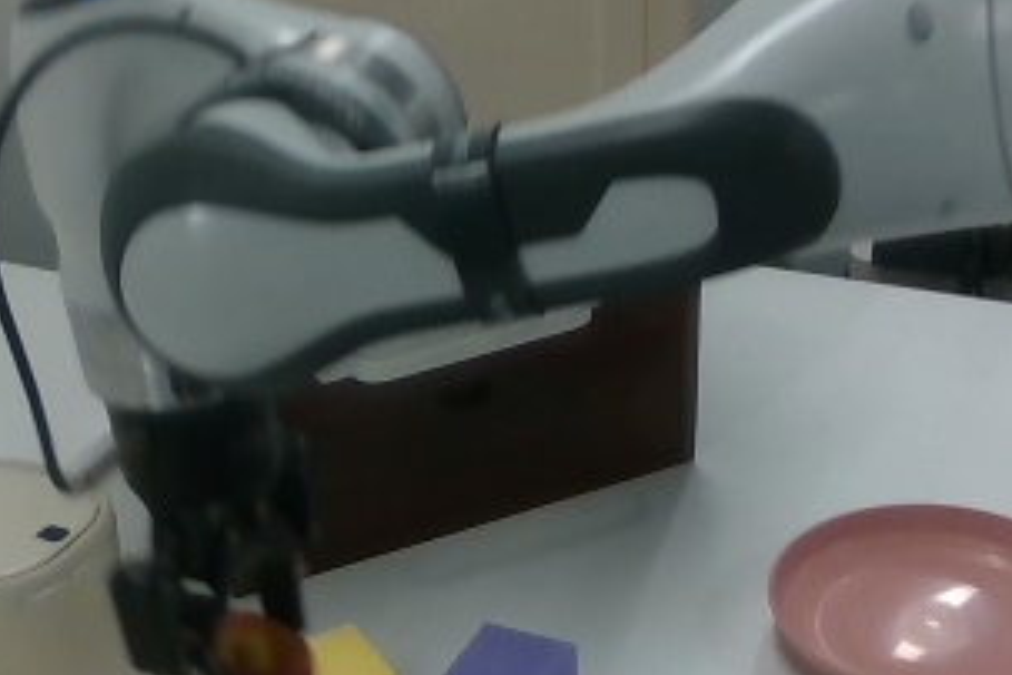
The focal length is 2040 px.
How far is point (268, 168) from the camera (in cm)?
68.9
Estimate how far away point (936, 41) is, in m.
0.634
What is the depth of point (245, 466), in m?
0.884
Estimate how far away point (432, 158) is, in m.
0.672
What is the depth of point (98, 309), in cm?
83.5
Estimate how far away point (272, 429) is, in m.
0.894
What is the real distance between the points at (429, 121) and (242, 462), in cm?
18.5
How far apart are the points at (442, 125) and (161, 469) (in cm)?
20.1
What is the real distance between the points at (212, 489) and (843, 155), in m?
0.335
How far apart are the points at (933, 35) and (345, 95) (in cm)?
21.1
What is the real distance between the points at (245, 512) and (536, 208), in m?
0.309
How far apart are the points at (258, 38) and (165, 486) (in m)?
0.208
